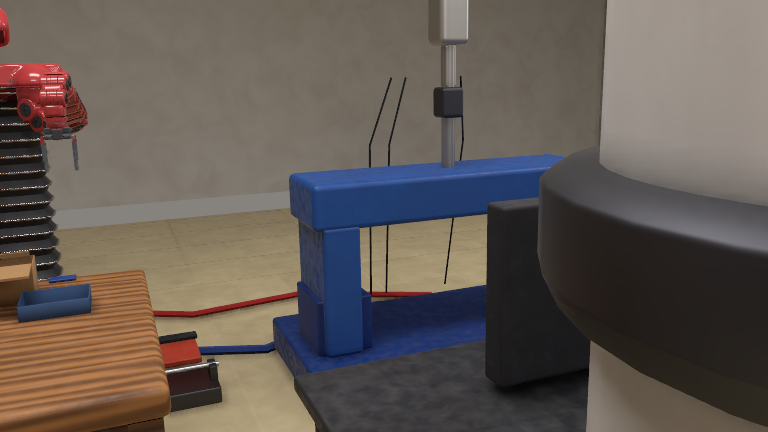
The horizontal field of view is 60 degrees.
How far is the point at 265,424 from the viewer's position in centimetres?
287.0

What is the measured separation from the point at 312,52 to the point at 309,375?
7345mm

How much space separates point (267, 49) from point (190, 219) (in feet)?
8.14

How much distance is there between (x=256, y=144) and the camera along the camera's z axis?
839.3 cm

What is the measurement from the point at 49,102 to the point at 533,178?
2.18 m

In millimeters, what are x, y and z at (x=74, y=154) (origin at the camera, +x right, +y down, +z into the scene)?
(-1062, -211, 2282)

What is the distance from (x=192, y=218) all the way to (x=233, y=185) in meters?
1.35

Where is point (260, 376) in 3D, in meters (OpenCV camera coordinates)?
(-0.618, 0.803, 3.330)

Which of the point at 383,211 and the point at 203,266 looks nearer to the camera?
the point at 383,211

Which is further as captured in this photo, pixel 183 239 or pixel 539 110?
pixel 539 110

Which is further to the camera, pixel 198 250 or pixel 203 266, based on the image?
pixel 198 250

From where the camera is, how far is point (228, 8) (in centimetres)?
796.2

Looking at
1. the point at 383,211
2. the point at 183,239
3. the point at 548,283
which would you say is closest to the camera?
the point at 548,283

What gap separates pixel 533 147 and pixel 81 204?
625.3cm

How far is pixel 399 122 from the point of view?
908.3 cm

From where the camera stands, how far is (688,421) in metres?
0.62

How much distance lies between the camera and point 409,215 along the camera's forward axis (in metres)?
3.10

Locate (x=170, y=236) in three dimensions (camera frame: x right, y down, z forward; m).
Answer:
(-2.025, 0.194, 6.310)

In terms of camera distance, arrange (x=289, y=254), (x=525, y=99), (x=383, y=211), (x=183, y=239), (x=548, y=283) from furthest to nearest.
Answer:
(x=525, y=99) → (x=183, y=239) → (x=289, y=254) → (x=383, y=211) → (x=548, y=283)

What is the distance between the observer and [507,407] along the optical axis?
4.579 ft

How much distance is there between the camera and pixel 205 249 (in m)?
5.81

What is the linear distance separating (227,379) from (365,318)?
777mm

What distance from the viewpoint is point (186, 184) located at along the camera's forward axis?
26.760ft
